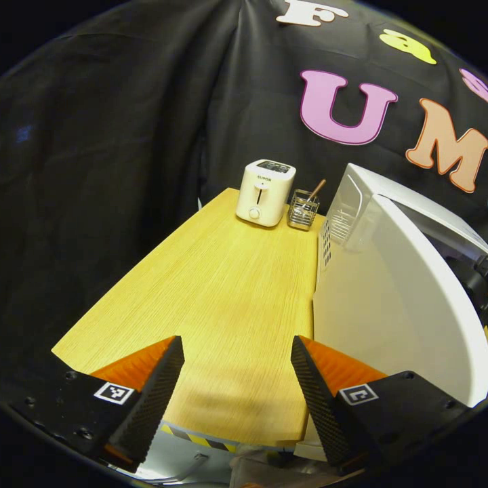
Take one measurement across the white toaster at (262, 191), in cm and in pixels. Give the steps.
Actual span ≈ 12.0 cm
Opposite edges: (240, 186), (286, 198)
Span in pixels = sqrt((286 - 240)^2 + (198 - 186)^2) = 48 px
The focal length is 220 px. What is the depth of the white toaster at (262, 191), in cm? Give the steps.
Depth = focal length * actual span / span in pixels = 220 * 12.0 / 48 = 55.0 cm
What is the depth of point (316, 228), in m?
0.630
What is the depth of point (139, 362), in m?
0.094
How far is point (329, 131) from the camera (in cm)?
57.8
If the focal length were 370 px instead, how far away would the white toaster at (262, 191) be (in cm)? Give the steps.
Depth = focal length * actual span / span in pixels = 370 * 12.0 / 48 = 92.5 cm
